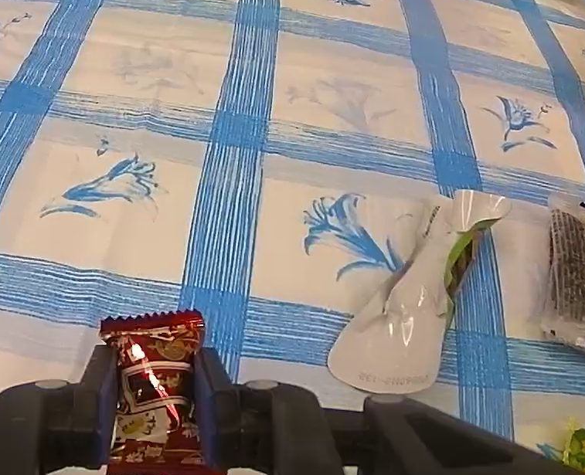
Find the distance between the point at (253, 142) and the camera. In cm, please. 29.3 centimetres.
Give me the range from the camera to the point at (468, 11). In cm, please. 42.6 centimetres.
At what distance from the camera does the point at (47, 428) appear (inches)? 3.4 inches.
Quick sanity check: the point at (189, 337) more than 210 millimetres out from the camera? No.
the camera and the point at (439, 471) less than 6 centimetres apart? No.
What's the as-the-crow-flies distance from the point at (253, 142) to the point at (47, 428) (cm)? 22.4 centimetres.
